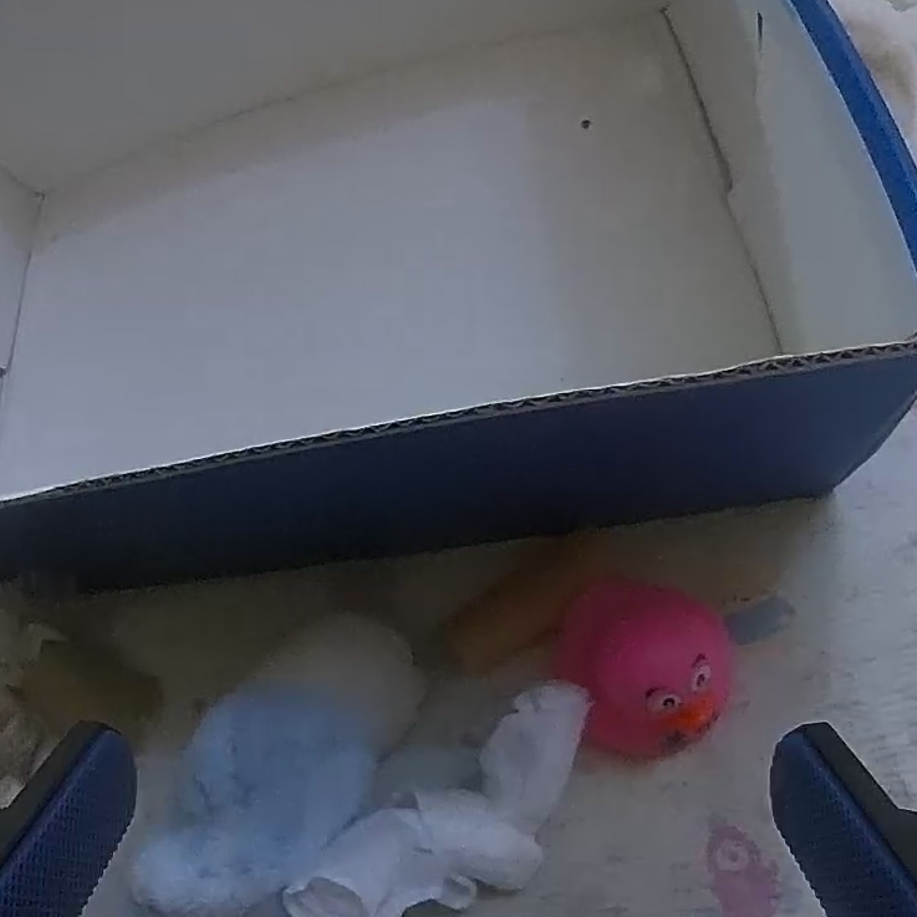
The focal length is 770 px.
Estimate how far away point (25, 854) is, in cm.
7.3
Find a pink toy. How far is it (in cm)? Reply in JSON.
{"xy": [647, 652], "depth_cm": 16.4}
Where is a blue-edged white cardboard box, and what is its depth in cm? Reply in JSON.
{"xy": [439, 176], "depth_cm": 26.9}
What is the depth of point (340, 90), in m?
0.296
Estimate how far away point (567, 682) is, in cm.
18.0
